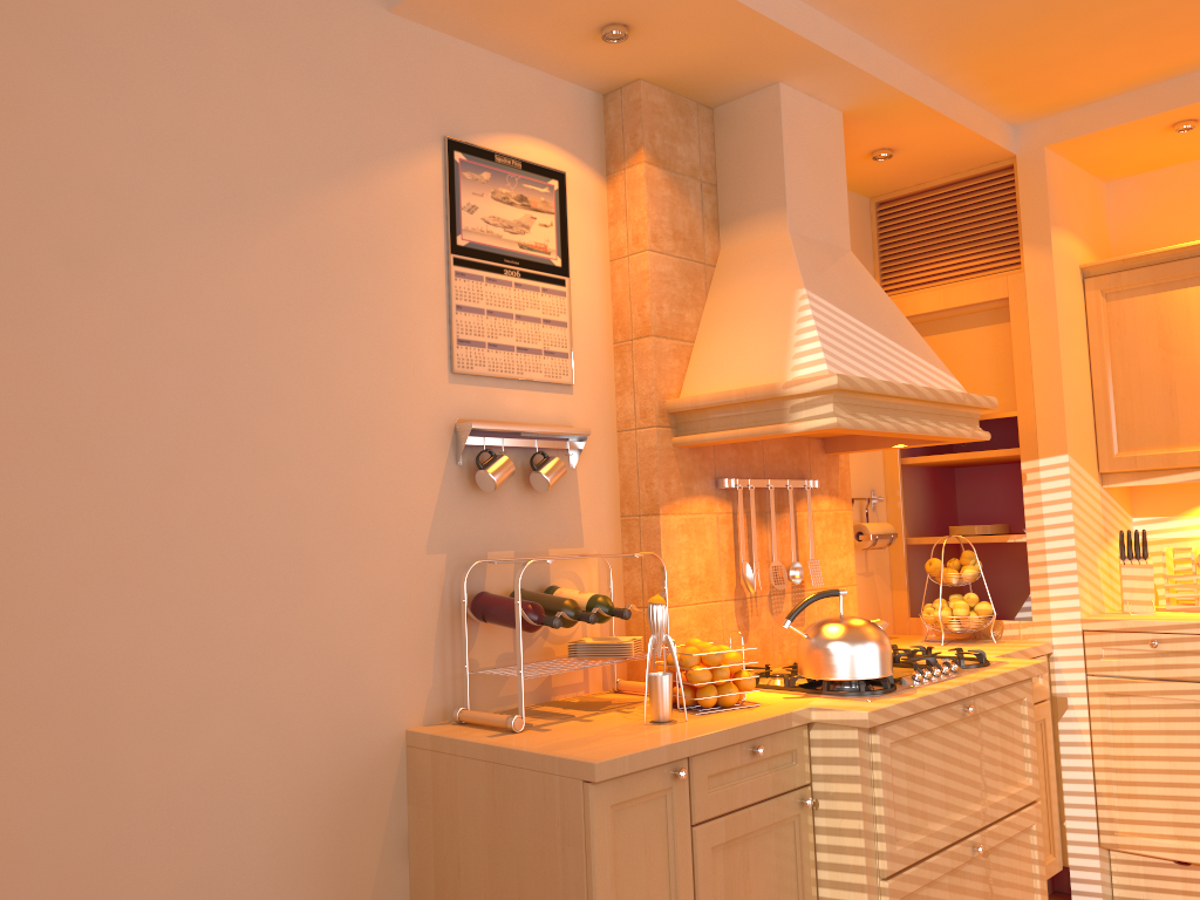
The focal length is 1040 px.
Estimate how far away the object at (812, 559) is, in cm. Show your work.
Edge pixels: (805, 486), (819, 587)
Real size ~ 32.3 cm
Size in the image = sqrt((819 - 805)**2 + (587 - 486)**2) = 102 px
Depth = focal length * real size / size in the image = 1040 * 32.3 / 102 = 329.3 cm
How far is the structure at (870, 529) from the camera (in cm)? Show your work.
Edge pixels: (873, 490), (873, 548)
Real size ~ 21.2 cm
Size in the image = 548 - 490 = 58 px
Depth = focal length * real size / size in the image = 1040 * 21.2 / 58 = 380.1 cm
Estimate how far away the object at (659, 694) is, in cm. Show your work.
Edge pixels: (659, 671), (659, 723)
Real size ~ 11.8 cm
Size in the image = 723 - 671 = 52 px
Depth = focal length * real size / size in the image = 1040 * 11.8 / 52 = 236.0 cm
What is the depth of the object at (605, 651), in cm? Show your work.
Edge pixels: (568, 650), (641, 651)
Real size ~ 18.8 cm
Size in the image = sqrt((641 - 568)**2 + (651 - 650)**2) = 73 px
Depth = focal length * real size / size in the image = 1040 * 18.8 / 73 = 267.8 cm
